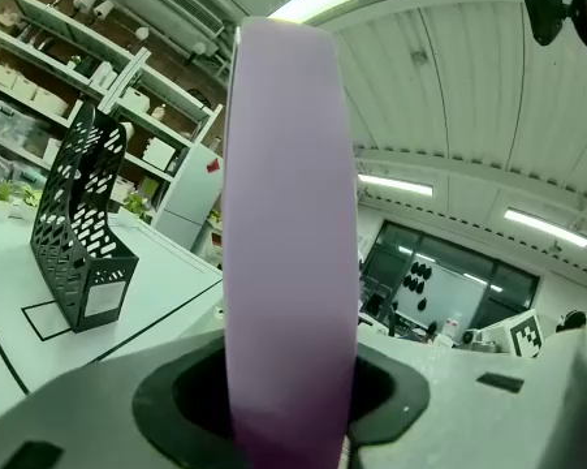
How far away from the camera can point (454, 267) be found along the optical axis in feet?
11.958

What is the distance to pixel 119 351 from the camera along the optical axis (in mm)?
212

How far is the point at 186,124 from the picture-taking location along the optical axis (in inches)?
91.14

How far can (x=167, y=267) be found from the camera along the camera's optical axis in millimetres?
579

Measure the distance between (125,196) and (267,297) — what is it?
2443 millimetres

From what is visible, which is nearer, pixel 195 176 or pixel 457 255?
pixel 195 176

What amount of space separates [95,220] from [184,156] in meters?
2.212

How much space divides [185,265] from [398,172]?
3.705 metres

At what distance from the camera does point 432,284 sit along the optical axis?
3.803 m

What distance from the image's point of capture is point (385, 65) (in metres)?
1.512

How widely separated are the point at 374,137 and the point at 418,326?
3.851m

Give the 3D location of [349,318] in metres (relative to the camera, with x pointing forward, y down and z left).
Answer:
(0.064, 0.029, -0.019)

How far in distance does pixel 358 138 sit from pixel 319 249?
3506 millimetres

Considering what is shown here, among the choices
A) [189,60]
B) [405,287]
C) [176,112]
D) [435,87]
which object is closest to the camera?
[435,87]

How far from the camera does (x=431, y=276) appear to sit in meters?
3.869

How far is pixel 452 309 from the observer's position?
11.167 ft

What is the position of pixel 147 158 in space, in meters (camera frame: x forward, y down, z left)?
(1.673, -0.802, 1.524)

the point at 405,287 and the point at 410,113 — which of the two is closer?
the point at 410,113

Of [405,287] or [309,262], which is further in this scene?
[405,287]

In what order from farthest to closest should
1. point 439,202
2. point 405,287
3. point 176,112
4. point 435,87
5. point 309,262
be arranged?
point 405,287, point 439,202, point 176,112, point 435,87, point 309,262

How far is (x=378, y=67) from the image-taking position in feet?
5.151

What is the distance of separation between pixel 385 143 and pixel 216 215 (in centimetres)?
291.6

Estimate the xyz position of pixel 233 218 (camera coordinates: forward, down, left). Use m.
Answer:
(0.063, -0.005, 0.020)
